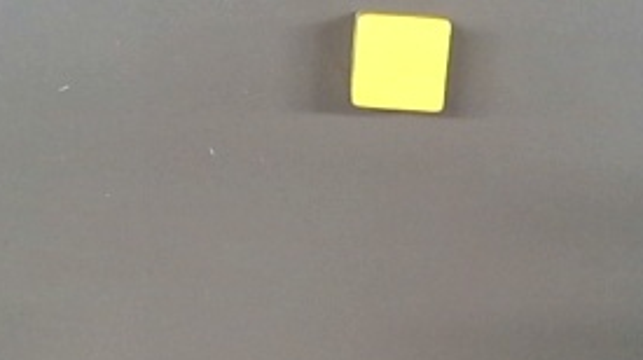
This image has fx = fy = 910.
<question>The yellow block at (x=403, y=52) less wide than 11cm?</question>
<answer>Yes</answer>
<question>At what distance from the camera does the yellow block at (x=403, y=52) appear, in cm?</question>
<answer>Estimated at 49cm.</answer>
